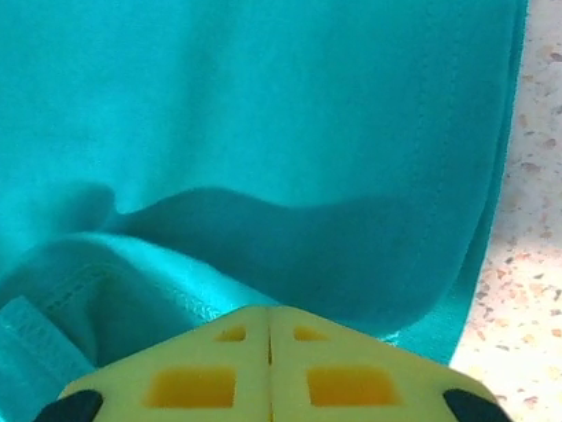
remaining gripper advance to the cloth at 164,4? Answer: About 2.2 inches.
Aligning with the cloth at 164,4. Lateral correction? Vertical correction? Answer: 1.0 inches left, then 1.7 inches up.
